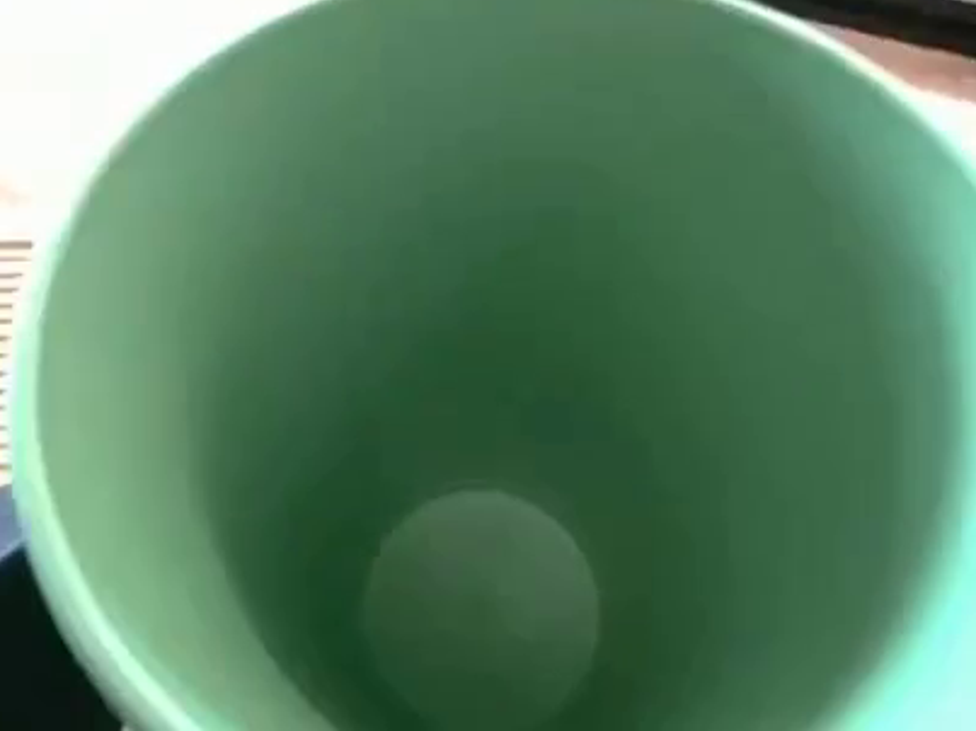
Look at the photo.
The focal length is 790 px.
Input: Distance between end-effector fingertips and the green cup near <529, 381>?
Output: 1.7 centimetres
